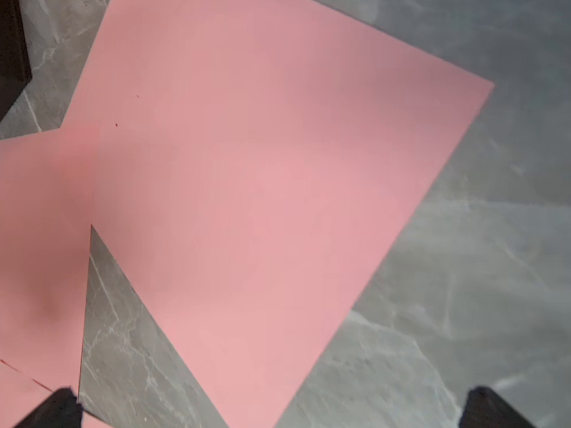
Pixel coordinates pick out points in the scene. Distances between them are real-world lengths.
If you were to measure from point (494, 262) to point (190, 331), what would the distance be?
17.7cm

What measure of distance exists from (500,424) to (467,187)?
102 mm

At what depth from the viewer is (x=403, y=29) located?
0.184 meters

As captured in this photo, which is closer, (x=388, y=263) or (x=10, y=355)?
(x=388, y=263)

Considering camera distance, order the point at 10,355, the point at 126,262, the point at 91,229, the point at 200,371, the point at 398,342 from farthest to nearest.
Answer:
1. the point at 10,355
2. the point at 91,229
3. the point at 126,262
4. the point at 200,371
5. the point at 398,342

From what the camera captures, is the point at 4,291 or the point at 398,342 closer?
the point at 398,342

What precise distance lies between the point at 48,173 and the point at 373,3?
0.320 metres

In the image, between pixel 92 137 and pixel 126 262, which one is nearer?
pixel 126 262

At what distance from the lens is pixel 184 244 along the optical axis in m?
0.257

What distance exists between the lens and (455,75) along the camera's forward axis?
0.562ft

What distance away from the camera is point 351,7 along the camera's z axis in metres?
0.199

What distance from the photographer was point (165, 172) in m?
0.270

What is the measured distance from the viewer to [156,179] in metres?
0.275

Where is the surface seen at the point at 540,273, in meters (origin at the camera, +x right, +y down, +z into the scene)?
(0.096, 0.021, 0.154)

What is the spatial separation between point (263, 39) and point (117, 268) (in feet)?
0.616

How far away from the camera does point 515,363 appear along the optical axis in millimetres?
158

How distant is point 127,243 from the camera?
28.8 cm

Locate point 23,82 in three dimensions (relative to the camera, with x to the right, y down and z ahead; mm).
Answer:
(-269, -126, 383)

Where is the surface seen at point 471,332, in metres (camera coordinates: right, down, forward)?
(0.075, 0.044, 0.166)

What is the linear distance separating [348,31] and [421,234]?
104mm

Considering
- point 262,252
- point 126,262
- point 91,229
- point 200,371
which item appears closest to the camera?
point 262,252

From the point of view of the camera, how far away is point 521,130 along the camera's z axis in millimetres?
158

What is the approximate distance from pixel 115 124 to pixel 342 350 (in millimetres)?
235
